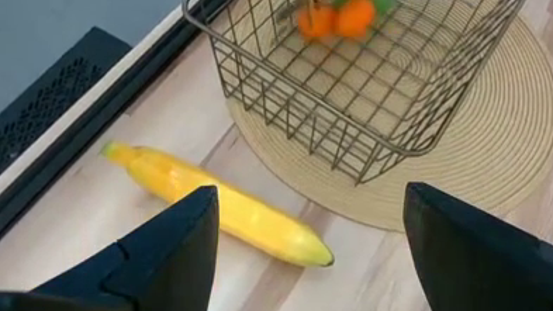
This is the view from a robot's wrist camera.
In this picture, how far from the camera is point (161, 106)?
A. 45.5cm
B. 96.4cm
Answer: A.
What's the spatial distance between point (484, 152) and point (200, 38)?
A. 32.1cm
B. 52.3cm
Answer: A.
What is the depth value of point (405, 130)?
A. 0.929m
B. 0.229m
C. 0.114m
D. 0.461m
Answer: D.
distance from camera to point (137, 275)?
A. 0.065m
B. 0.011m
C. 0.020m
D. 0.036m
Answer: A.
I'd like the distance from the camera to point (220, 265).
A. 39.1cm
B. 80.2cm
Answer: A.
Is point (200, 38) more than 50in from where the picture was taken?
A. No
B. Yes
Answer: A.
